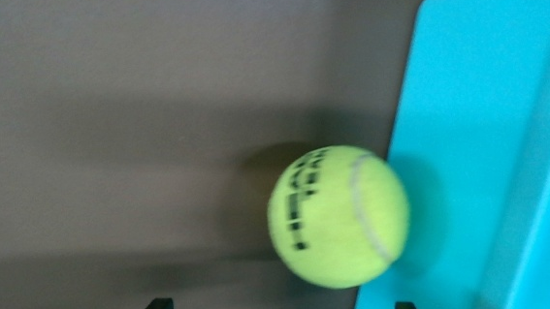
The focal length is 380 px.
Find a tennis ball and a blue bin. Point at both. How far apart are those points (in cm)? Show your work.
Tennis ball: at (339, 214), depth ≈ 15.6 cm
Blue bin: at (523, 133), depth ≈ 14.4 cm
Difference in the image plane ≈ 7.7 cm
Depth difference = 15.6 - 14.4 = 1.2 cm
Distance = √(difference in the image plane² + depth difference²) = √(7.7² + 1.2²) = 7.8 cm
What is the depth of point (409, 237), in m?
0.203
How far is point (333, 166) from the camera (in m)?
0.163
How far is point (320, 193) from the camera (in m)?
0.159
